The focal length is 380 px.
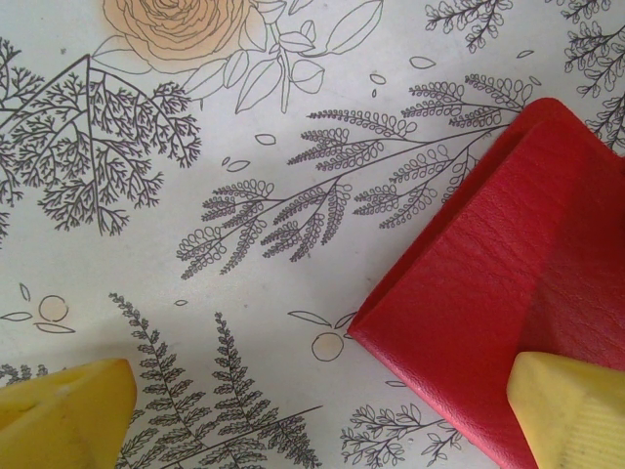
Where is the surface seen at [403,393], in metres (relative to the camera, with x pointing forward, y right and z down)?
(0.103, 0.024, 0.043)

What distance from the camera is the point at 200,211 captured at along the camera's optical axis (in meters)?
0.10

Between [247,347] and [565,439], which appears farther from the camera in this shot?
[247,347]

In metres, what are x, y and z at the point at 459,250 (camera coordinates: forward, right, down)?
(0.090, 0.034, 0.004)

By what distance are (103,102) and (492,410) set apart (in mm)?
127

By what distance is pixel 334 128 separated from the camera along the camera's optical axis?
0.10 meters

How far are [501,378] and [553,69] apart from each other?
0.09 m

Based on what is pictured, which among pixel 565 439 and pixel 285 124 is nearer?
pixel 565 439

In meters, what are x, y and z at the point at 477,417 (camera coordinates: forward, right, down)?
(0.091, 0.039, 0.044)

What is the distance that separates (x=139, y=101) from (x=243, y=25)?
3.5cm

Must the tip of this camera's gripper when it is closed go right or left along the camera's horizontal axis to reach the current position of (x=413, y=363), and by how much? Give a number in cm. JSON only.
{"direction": "right", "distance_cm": 2.2}

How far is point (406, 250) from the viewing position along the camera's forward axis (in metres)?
0.10

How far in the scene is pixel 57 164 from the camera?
0.10 metres

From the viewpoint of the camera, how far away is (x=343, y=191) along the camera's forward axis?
103 mm

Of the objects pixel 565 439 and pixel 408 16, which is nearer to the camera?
pixel 565 439

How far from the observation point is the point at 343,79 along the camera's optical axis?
103mm

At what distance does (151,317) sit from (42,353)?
0.03 m

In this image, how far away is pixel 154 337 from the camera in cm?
10.1

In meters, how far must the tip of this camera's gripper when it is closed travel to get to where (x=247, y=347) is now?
0.02

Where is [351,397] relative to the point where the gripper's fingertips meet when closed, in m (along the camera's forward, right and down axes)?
(0.009, 0.008, 0.010)

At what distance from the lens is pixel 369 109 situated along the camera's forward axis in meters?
0.10

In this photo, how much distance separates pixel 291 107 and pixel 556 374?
3.46 inches

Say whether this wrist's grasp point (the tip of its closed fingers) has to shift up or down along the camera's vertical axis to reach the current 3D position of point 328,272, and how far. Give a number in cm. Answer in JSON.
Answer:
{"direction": "up", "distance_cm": 2.4}

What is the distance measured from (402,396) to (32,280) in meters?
0.10

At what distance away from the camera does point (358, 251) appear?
4.06 inches
